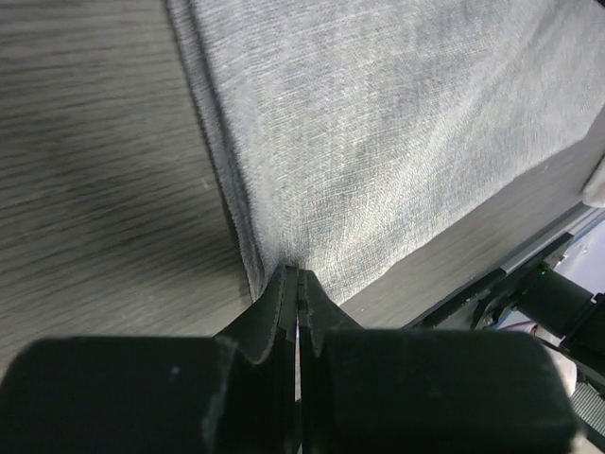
Tell me by how much the spot at pixel x=552, y=186 is farther from the camera than the spot at pixel x=353, y=55. Report lengths in cm. Number only.

21.1

Report the depth value at the spot at pixel x=12, y=350. Report lengths in cm. Number only.

9.8

What depth does the camera see the spot at pixel x=548, y=390 at, in cm? Number only.

3.1

Quick one: depth of the spot at pixel x=11, y=357, in cm? Number only.

9.9

Between the spot at pixel x=353, y=55 and the spot at pixel x=12, y=350, how far is it, in cm? Number only.

12.8

What is the distance between the camera and the spot at pixel x=93, y=199, in cm? Number only.

9.0

